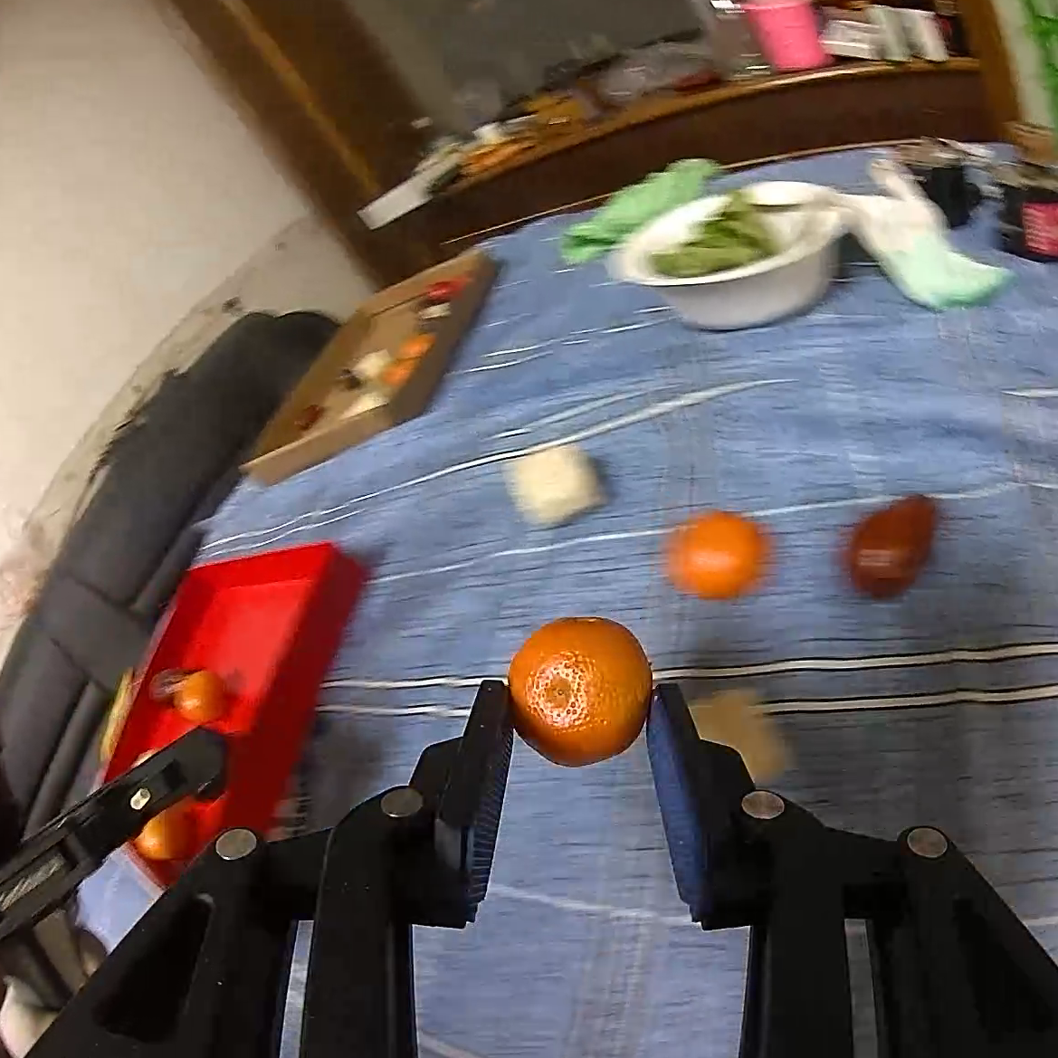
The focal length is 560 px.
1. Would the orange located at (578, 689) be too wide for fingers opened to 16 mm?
Yes
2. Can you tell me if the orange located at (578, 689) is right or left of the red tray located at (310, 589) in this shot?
Right
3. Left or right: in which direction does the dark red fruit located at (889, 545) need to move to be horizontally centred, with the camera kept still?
Left
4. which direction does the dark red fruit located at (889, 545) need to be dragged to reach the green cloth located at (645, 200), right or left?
Left
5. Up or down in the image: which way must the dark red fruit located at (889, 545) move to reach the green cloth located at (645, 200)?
Up
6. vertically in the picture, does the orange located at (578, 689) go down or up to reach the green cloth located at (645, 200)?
Up
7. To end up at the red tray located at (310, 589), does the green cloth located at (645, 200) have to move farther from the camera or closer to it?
Closer
